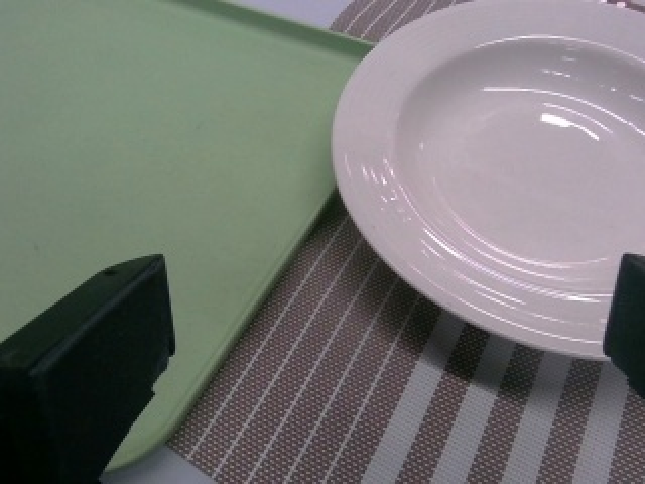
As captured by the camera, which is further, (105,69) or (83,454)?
(105,69)

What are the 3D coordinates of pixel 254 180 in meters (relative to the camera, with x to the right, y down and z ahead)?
(-0.037, -0.034, 0.243)

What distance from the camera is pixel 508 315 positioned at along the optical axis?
6.35 inches

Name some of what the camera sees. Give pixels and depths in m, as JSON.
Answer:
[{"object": "brown striped placemat", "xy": [373, 402], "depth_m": 0.179}, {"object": "white deep plate", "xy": [565, 168], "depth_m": 0.220}, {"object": "pale green tray", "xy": [71, 172], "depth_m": 0.259}]

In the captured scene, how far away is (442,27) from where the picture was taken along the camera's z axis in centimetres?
24.3

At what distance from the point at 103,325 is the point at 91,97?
0.271 m

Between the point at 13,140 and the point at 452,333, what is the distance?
0.920 ft

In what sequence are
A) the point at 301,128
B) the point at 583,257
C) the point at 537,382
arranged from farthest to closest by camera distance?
the point at 301,128 > the point at 583,257 > the point at 537,382

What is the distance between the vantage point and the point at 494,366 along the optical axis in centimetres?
18.1

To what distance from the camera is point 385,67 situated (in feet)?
0.758

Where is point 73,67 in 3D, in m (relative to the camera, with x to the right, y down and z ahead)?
(-0.170, -0.120, 0.308)

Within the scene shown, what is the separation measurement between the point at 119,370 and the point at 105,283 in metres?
0.016

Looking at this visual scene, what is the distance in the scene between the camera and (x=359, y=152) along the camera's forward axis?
20.7 cm

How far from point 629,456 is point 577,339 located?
0.173ft

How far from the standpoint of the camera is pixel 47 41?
327 millimetres

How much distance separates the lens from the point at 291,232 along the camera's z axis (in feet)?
0.731

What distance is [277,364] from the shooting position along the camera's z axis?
191mm

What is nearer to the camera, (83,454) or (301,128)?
(83,454)
